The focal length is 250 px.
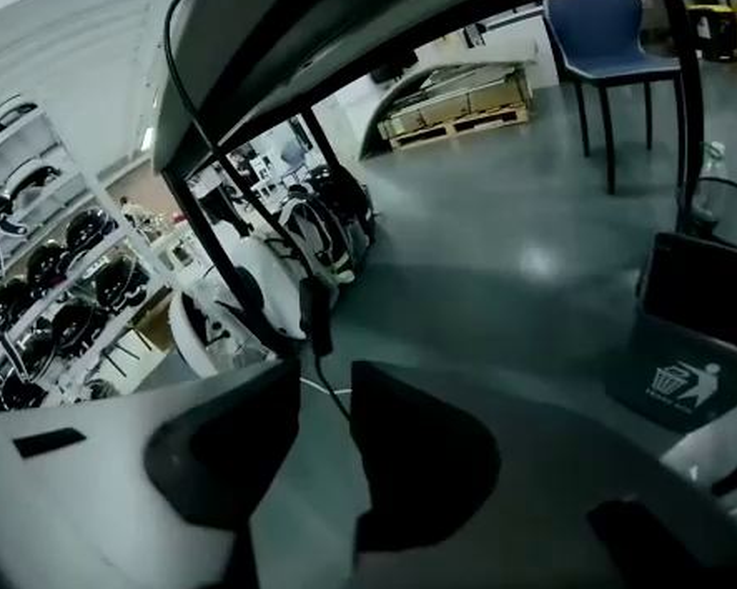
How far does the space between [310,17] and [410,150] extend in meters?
2.208

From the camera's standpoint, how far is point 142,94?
6.725ft

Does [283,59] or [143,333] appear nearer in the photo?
[283,59]

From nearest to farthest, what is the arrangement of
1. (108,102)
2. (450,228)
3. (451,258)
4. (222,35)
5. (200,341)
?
(222,35), (200,341), (451,258), (450,228), (108,102)

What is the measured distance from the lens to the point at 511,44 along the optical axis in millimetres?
1473

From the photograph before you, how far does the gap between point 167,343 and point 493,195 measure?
2.174 m

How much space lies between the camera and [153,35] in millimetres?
1165

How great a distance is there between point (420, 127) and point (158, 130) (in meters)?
2.161

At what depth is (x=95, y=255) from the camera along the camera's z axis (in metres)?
0.853

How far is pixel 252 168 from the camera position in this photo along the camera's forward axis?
13.460ft

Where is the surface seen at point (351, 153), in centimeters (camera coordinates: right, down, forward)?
(-15.9, -169.7, 275.8)

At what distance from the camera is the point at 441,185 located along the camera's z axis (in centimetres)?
131.9

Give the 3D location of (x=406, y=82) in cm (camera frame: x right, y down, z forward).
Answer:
(37.5, -163.0, 157.1)

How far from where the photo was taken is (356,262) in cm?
109.1

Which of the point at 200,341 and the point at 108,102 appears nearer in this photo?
the point at 200,341

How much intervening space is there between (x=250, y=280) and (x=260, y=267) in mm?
58

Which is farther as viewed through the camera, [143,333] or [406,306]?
[143,333]

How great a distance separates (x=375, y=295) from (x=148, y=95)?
4.582 meters

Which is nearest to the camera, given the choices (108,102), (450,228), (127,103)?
(450,228)

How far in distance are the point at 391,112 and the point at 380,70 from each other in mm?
838

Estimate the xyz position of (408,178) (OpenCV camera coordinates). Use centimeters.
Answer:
(28.8, -75.8, 158.2)

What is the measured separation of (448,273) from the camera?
0.879 m

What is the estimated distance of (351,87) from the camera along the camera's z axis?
2.375 metres
